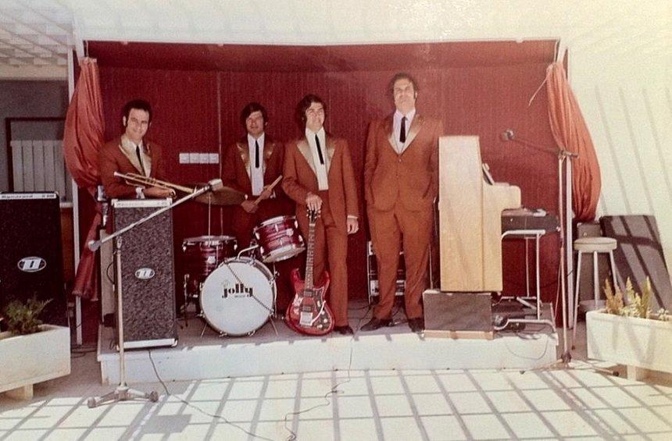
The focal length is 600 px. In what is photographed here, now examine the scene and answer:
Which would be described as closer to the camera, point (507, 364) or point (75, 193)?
point (507, 364)

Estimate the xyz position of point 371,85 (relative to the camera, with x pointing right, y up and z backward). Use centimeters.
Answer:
(34, 128, -570)

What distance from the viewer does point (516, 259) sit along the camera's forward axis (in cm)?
553

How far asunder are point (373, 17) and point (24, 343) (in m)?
3.25

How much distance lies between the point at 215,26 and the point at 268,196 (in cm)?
133

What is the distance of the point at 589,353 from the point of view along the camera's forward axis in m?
4.06

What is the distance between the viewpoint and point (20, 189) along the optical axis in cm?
834

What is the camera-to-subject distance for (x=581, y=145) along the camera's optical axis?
5.08 metres

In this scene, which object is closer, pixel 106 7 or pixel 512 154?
pixel 106 7

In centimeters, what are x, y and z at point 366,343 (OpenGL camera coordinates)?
(21, -85, -416)

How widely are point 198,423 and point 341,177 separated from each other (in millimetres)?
2020

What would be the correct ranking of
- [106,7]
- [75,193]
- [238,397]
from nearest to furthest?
[238,397], [106,7], [75,193]

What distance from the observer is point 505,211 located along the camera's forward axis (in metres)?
4.19

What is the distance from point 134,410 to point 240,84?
3.26m

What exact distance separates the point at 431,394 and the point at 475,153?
1.60 metres

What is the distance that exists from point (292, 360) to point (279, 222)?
960mm

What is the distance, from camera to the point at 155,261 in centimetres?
400

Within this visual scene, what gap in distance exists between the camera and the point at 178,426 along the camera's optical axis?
3.23 meters

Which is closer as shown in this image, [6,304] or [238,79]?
[6,304]

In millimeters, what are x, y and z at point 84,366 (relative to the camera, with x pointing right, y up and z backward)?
(-1860, -1082, -4457)

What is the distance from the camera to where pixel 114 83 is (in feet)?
17.7

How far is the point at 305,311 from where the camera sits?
168 inches

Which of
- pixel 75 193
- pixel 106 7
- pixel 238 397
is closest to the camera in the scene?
pixel 238 397
